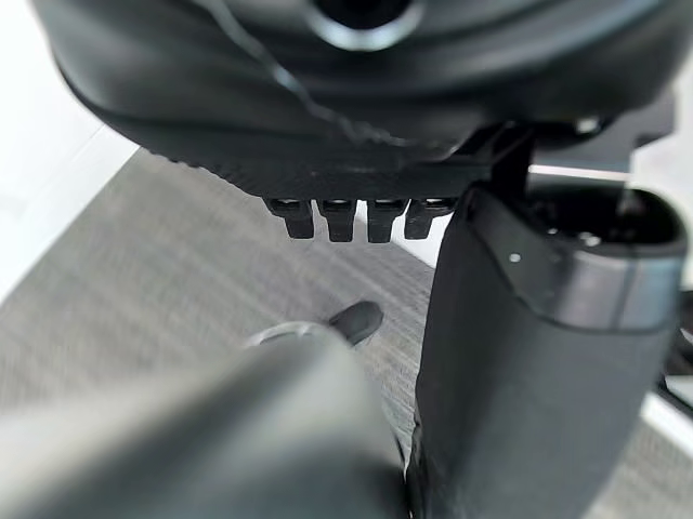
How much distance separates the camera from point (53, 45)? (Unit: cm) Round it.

4 centimetres.

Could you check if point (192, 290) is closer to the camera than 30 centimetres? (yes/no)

No.

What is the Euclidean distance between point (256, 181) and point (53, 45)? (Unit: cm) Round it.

4 centimetres.

